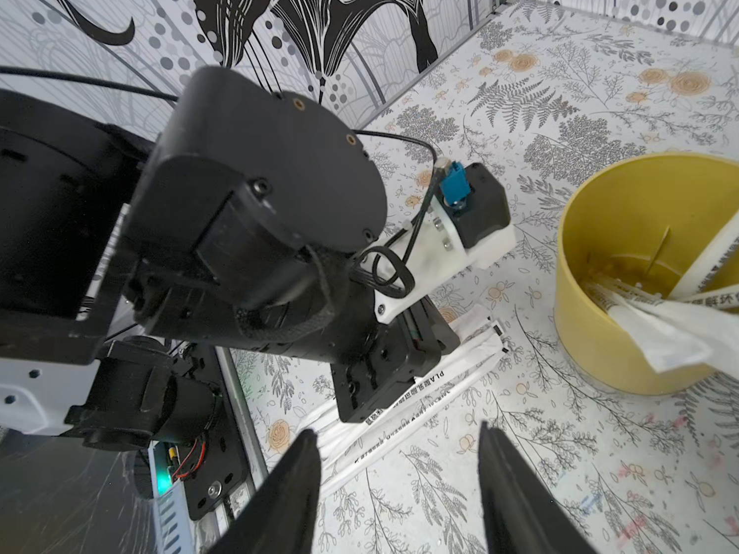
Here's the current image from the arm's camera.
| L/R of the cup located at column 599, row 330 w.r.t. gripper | right |
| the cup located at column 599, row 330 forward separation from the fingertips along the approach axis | 8.8cm |
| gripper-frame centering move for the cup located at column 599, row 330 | 11.0cm to the right; 3.0cm down |
